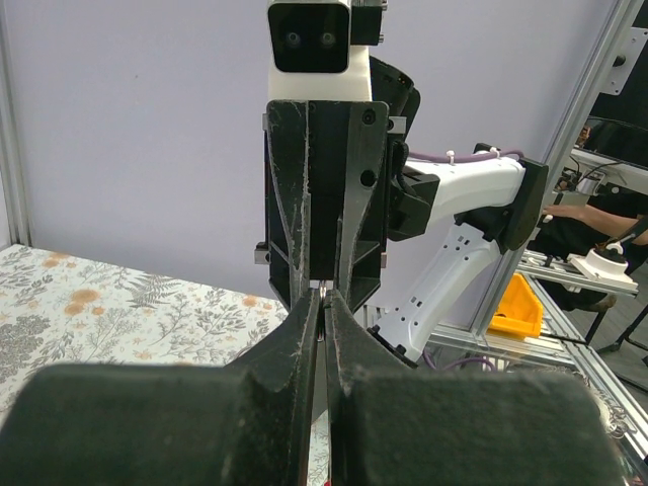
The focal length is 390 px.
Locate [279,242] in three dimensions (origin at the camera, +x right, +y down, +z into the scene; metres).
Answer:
(-0.026, -0.003, 0.221)

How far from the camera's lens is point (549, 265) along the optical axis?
1334 millimetres

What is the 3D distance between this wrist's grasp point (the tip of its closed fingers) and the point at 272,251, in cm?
8.4

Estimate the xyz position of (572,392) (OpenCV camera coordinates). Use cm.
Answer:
(2.1, 1.3, 3.4)

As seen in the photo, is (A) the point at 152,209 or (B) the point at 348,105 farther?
(A) the point at 152,209

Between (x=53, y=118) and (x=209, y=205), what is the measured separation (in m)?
0.337

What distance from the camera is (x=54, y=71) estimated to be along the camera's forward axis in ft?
2.362

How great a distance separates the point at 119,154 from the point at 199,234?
0.220m

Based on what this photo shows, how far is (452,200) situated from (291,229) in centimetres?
26.8

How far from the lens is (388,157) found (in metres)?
0.228

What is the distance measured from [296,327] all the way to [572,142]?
757mm

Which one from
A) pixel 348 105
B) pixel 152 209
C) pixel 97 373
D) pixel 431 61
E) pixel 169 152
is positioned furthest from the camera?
pixel 152 209

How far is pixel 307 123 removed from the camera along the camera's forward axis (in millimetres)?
198

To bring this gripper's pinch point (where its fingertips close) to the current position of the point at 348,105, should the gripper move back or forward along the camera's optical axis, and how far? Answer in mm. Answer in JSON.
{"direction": "forward", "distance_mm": 50}

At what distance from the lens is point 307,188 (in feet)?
0.637

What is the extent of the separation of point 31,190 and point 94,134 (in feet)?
0.679

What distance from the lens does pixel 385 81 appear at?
0.904 ft

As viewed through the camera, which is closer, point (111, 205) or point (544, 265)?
point (111, 205)

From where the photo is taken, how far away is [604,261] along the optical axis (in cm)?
130.3

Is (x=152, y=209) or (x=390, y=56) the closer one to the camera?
(x=390, y=56)

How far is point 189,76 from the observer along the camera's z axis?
70.7 cm

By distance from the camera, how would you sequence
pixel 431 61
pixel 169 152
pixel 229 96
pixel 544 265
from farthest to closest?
pixel 544 265 → pixel 169 152 → pixel 229 96 → pixel 431 61

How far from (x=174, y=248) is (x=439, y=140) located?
0.591 m

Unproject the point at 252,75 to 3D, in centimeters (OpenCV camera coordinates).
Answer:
(-13.2, -30.8, 69.9)

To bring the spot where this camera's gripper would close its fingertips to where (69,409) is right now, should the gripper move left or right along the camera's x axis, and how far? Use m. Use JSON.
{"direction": "left", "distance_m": 0.018}

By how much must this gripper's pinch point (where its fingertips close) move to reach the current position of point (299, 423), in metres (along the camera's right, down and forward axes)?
(0.000, 0.008, -0.090)

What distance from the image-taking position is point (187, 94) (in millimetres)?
721
